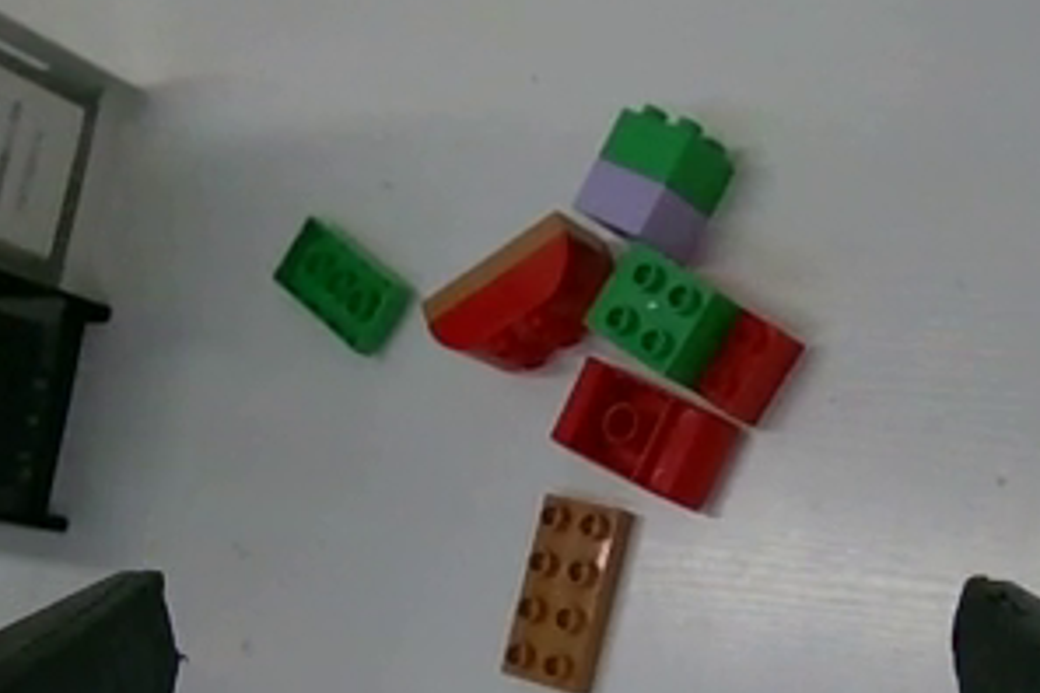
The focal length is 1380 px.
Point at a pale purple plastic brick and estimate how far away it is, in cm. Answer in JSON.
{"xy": [618, 197], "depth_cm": 45.6}
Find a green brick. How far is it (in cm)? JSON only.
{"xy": [327, 274], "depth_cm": 55.1}
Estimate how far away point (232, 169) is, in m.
0.613
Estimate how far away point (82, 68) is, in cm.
63.6
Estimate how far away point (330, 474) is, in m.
0.541
